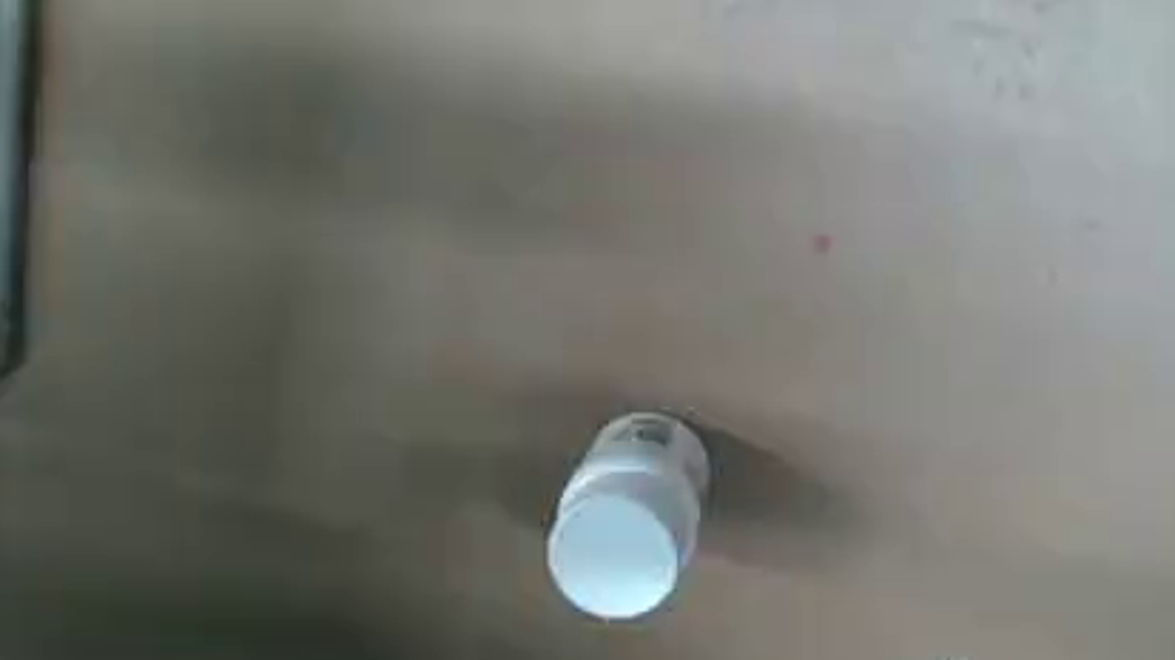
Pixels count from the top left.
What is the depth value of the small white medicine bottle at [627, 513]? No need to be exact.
24 centimeters or so.
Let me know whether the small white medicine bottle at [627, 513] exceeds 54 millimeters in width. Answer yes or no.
No
